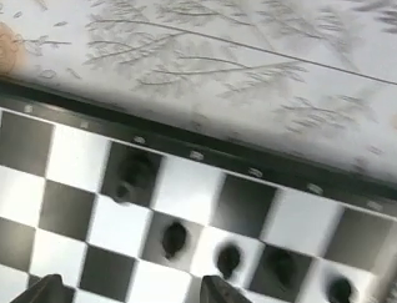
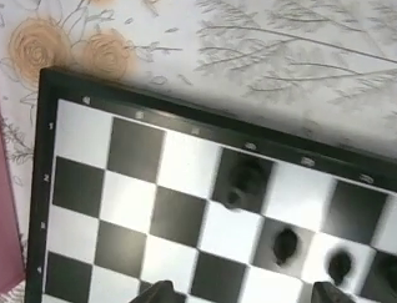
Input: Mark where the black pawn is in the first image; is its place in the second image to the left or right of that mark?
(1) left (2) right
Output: (2)
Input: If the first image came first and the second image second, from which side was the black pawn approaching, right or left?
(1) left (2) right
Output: (1)
